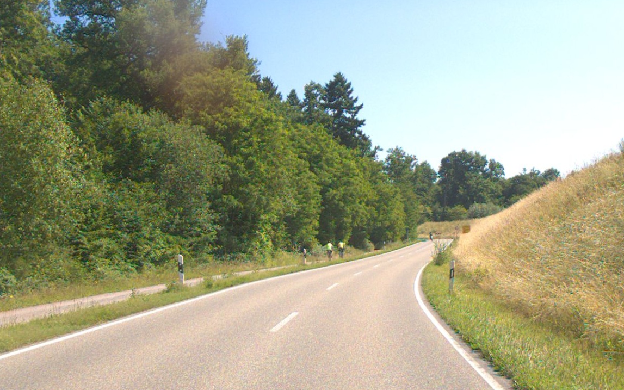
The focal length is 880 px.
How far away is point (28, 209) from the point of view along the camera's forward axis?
105 ft

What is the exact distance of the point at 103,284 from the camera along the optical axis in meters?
35.8

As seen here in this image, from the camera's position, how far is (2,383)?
30.5ft

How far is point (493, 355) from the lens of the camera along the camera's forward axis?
11.6 metres

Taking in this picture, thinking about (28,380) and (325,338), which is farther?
(325,338)

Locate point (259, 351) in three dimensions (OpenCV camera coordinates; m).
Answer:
(-0.73, 2.05, 11.99)

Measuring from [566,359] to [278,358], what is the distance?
3683 mm

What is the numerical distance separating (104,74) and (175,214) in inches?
1110

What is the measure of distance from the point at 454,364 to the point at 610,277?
635cm

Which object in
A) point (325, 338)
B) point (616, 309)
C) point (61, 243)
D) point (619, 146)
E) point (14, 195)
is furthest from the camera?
point (61, 243)

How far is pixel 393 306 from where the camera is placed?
68.2 ft

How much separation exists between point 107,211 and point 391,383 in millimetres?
34358

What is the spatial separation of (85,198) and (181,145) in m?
15.0

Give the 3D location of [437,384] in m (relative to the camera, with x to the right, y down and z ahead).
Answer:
(1.38, 1.98, 9.50)

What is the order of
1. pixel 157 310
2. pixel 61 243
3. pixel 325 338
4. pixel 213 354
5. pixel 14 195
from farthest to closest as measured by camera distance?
pixel 61 243 > pixel 14 195 > pixel 157 310 > pixel 325 338 > pixel 213 354

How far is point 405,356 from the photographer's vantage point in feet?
38.8

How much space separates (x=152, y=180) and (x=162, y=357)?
41408mm

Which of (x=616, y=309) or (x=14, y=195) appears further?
(x=14, y=195)

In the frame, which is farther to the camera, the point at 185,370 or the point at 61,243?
the point at 61,243

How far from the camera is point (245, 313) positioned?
18094 mm

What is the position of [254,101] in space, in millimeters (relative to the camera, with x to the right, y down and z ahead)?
(-3898, -6099, 60990)

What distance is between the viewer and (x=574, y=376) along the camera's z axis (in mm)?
8853

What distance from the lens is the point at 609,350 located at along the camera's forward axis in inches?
469
